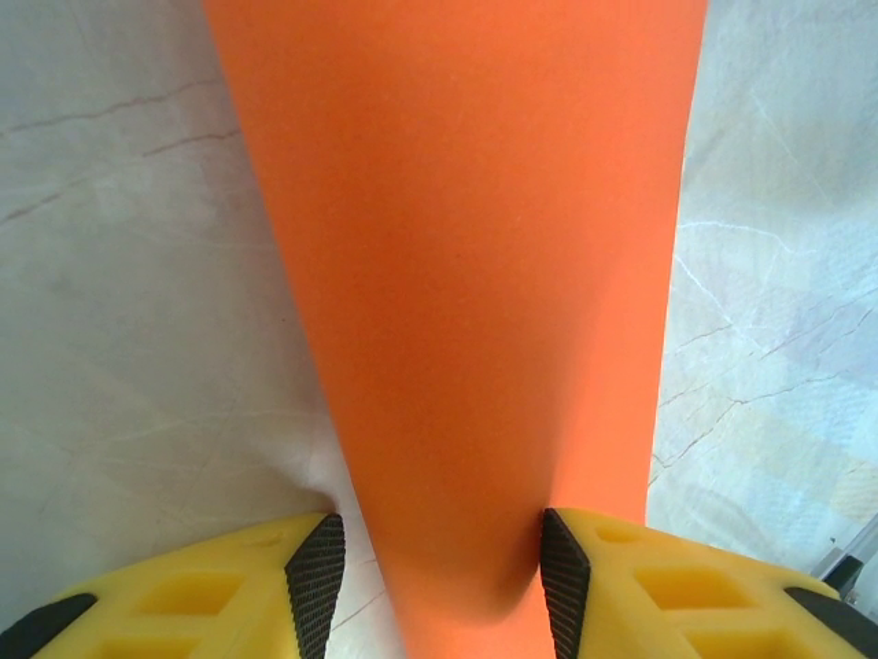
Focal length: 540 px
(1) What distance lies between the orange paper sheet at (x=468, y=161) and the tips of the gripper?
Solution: ~62 millimetres.
